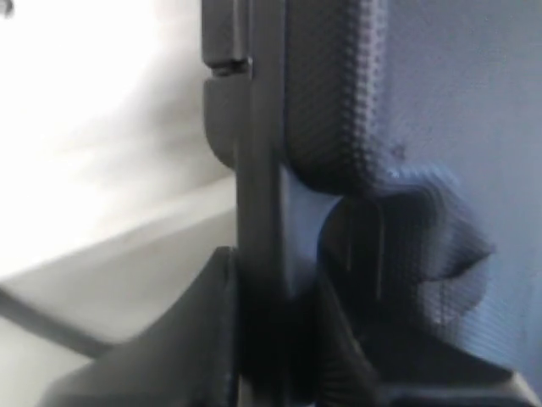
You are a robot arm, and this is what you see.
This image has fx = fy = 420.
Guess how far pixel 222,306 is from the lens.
8.4 centimetres or so.

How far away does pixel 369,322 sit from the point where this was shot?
Its depth is about 7.4 centimetres.

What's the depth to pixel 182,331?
Roughly 7.3 centimetres.

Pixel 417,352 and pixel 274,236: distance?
About 3.8 centimetres, straight-line.

